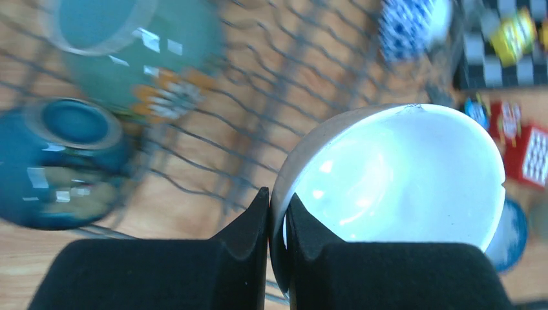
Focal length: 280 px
How far away from the viewer does the dark blue bowl near (64,161) sit in m?
The camera is 0.207 meters from the dark blue bowl near (64,161).
Given the teal bowl near (149,51) and the white bowl near (401,180), return the one closer to the camera.
I'd say the white bowl.
What's the 3D distance the dark blue bowl near (64,161) to the white bowl near (401,180) in m?
It's about 0.241 meters.
Find the depth of the point at (517,213). I need it in m.
About 0.422 meters from the camera.
Could you check which is nearer to the camera, the point at (280,44) or the point at (244,216)?
Going with the point at (244,216).
is the point at (215,186) nearer to camera compared to the point at (265,220)
nope
Estimate the camera's range to the point at (501,37). I need it in m.
Close to 0.420 meters.
